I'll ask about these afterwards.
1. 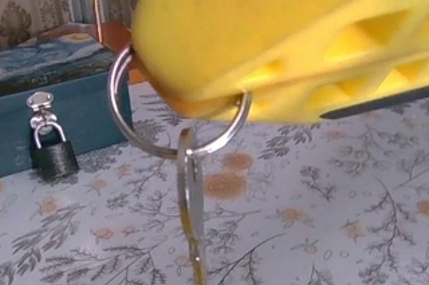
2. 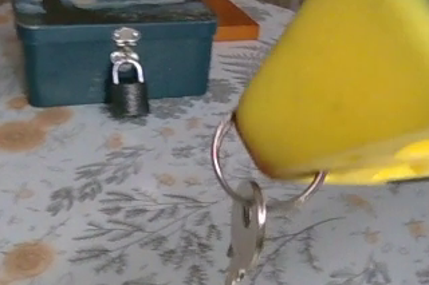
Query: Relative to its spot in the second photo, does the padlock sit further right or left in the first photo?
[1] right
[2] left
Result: 2
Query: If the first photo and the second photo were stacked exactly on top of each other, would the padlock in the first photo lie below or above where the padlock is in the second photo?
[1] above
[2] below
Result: 2
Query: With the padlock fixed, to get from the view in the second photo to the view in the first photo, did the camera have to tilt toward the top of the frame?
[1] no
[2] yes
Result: 2
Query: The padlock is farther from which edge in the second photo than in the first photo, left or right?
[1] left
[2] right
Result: 1
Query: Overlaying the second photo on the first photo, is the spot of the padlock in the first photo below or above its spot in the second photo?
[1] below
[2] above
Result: 1
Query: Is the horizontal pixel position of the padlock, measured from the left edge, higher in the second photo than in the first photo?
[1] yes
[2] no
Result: 1
